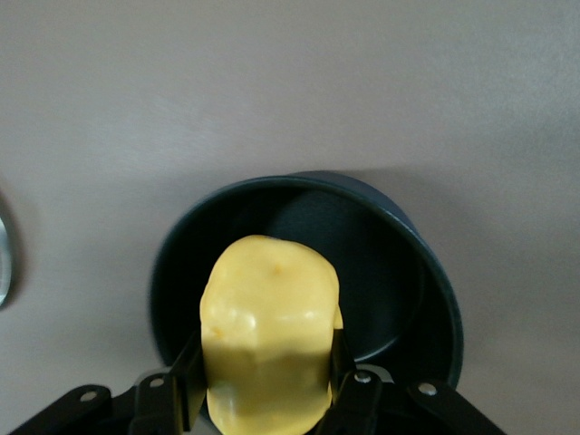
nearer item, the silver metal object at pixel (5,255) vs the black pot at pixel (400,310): the black pot
